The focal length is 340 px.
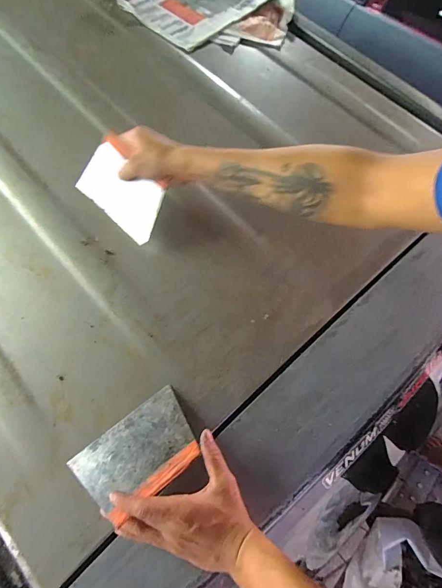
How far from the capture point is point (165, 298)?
1.644ft

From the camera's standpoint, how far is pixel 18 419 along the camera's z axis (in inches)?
17.54

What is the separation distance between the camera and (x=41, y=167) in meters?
0.596

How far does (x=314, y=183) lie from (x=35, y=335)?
16.74 inches

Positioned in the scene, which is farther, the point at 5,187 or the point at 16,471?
the point at 5,187

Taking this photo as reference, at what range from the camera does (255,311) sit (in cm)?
49.8

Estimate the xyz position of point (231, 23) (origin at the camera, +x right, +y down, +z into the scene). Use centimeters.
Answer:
(2.4, -59.7, 77.1)

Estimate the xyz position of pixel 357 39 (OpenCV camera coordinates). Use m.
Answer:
(0.739, -1.378, 1.887)

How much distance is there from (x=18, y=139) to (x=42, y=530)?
0.616 m

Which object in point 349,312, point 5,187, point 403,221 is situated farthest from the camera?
point 5,187

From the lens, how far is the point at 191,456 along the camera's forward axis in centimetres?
39.2

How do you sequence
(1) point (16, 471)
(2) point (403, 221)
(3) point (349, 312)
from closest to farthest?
(2) point (403, 221) < (1) point (16, 471) < (3) point (349, 312)

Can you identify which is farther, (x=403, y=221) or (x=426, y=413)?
(x=426, y=413)

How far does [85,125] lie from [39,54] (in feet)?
0.735

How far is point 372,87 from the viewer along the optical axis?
73.9cm

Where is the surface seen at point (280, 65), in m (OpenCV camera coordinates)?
(0.125, -0.482, 0.733)

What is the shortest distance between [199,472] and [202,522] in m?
0.065

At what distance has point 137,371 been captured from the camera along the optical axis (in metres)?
0.465

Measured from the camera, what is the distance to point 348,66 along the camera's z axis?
2.540ft

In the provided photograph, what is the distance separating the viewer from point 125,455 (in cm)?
40.5

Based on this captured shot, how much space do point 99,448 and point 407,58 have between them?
2.271 metres

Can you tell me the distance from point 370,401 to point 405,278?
0.197 meters

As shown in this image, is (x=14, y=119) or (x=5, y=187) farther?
(x=14, y=119)
